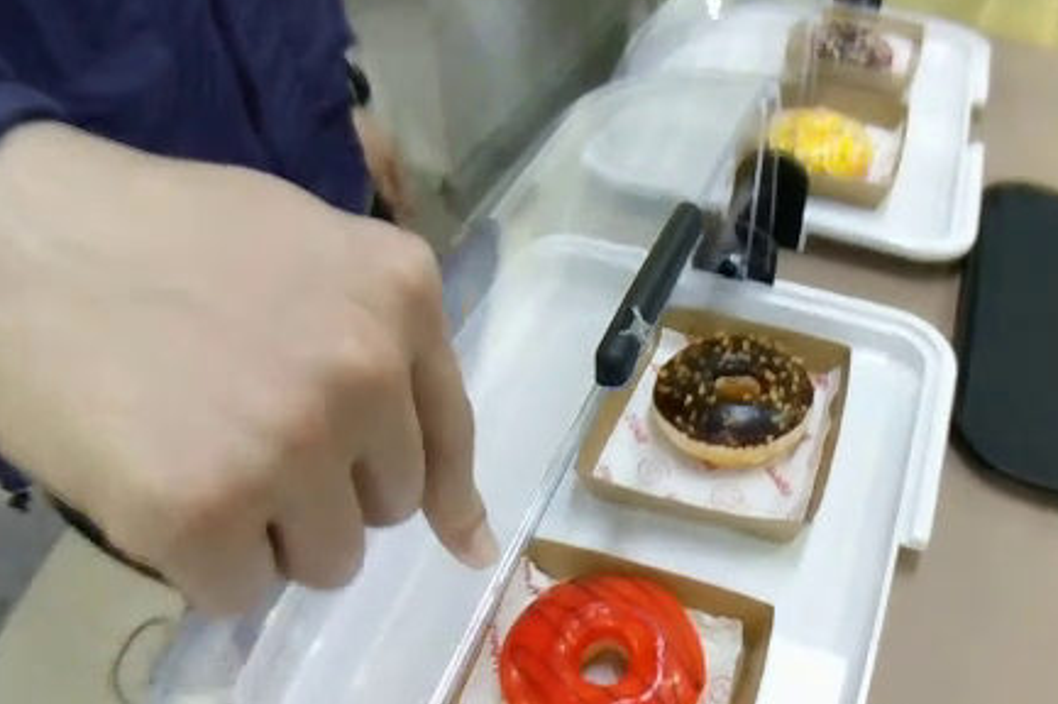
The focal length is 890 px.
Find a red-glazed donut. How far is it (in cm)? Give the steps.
Location: (599, 614)
Edge pixels: (499, 675), (703, 656)
Size in the image = √((703 − 499)² + (675 − 656)²) = 205 px
True size ≈ 9.4 cm
Depth = focal length × true size ÷ size in the image = 890 × 9.4 ÷ 205 = 40.8 cm
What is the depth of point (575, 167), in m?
0.409
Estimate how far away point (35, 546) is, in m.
1.422
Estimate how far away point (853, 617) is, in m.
0.447
